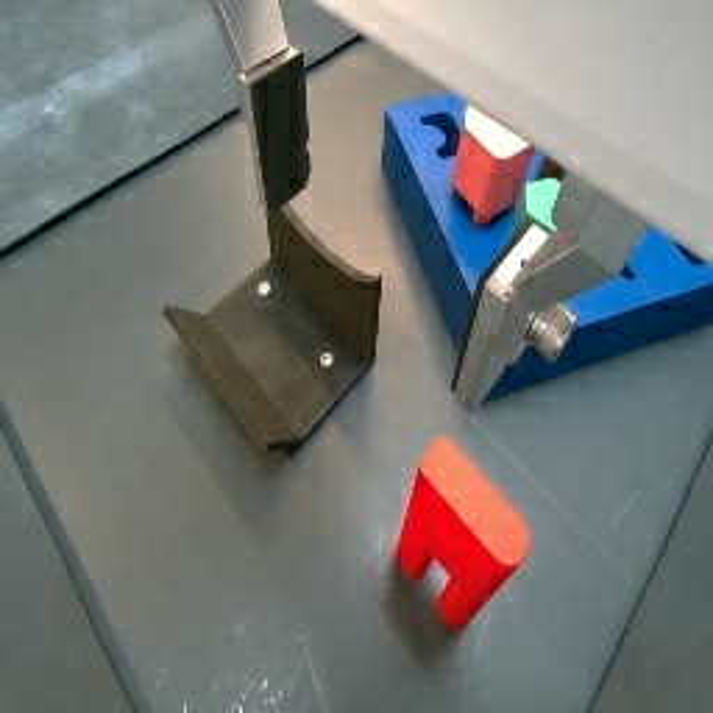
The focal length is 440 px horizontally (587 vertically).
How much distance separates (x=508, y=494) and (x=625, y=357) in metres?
0.146

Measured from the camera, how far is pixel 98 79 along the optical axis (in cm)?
42.1

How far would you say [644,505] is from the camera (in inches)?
11.67

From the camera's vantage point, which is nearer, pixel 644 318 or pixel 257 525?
pixel 257 525

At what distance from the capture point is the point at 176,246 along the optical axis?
0.399 m

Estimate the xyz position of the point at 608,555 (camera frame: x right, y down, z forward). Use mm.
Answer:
(170, 98, 281)

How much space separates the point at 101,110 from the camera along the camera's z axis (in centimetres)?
42.3

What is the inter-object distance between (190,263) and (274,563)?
0.219 meters

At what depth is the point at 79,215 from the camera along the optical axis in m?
0.416

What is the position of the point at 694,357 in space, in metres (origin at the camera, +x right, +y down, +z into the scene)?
(0.284, 0.001, 0.353)

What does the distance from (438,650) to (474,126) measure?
0.266 m

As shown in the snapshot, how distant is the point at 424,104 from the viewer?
0.417 meters

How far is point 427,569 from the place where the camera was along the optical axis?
10.37 inches

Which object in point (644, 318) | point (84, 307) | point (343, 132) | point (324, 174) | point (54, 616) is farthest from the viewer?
point (343, 132)

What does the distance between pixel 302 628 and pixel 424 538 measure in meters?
0.091

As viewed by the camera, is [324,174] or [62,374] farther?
[324,174]

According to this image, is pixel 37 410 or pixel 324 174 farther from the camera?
pixel 324 174

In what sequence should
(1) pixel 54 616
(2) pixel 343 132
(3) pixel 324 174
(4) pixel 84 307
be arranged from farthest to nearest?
(2) pixel 343 132 > (3) pixel 324 174 > (4) pixel 84 307 > (1) pixel 54 616

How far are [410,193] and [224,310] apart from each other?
182 millimetres

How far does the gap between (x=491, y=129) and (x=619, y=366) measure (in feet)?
0.580

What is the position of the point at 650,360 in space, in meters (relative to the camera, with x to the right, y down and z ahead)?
(0.246, 0.003, 0.351)

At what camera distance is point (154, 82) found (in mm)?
445

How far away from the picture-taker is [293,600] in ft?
0.874
